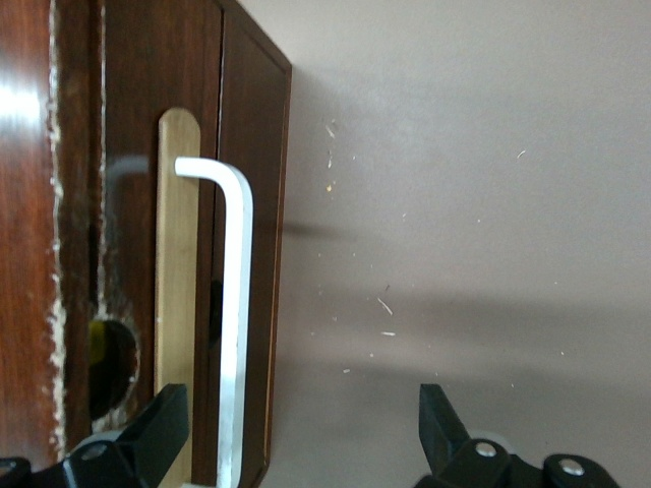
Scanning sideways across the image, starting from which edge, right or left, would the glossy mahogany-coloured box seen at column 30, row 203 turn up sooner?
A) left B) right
A
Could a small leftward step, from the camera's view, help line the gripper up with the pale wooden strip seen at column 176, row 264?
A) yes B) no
A
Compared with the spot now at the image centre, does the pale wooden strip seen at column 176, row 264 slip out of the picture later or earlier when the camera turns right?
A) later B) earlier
B
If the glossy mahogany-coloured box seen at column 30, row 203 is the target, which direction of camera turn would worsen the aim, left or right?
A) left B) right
B
